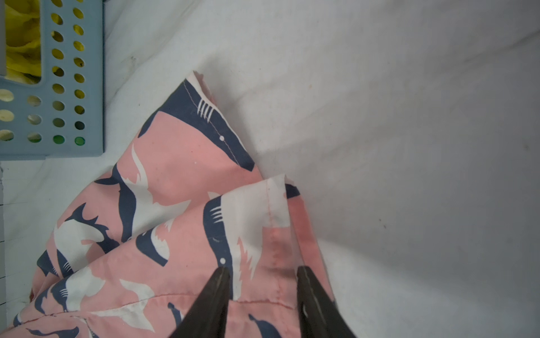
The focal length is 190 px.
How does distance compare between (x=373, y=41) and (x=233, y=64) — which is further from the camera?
(x=233, y=64)

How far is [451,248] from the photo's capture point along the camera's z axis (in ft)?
0.286

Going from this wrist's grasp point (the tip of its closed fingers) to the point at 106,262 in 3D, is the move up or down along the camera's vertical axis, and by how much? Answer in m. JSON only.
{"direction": "down", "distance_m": 0.025}

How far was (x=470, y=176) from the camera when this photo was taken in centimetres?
8.4

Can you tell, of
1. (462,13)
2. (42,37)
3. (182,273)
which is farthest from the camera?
(42,37)

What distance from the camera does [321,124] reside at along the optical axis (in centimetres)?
11.2

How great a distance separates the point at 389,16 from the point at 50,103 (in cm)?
26.4

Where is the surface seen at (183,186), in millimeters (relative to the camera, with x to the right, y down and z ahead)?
(-64, 13, 148)

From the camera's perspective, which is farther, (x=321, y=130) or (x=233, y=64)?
(x=233, y=64)

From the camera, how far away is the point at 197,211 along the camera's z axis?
12.1 centimetres

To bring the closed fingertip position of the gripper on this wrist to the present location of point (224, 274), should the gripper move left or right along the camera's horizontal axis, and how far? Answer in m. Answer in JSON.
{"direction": "left", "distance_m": 0.019}

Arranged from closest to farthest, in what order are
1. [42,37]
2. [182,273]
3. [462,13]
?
1. [462,13]
2. [182,273]
3. [42,37]

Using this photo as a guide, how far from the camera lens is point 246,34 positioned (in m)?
0.133

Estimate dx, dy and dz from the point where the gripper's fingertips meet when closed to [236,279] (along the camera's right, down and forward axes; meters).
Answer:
(-0.017, 0.010, 0.017)

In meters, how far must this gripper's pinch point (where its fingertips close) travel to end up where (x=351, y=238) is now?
0.051

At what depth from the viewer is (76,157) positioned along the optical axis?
192 millimetres

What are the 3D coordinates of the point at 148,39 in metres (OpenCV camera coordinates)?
(-0.111, -0.115, 0.180)

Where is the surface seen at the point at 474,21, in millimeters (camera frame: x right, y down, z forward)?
(92, -60, 83)

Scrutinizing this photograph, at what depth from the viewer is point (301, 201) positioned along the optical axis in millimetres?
115

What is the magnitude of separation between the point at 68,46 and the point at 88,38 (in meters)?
0.022

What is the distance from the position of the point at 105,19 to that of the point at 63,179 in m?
0.209

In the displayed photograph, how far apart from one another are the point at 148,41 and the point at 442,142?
238 mm

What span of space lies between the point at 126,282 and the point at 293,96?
192mm

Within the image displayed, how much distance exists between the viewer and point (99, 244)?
0.635 ft

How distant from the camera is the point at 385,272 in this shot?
0.099 m

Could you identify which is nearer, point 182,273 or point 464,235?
point 464,235

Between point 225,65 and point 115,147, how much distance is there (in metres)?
0.158
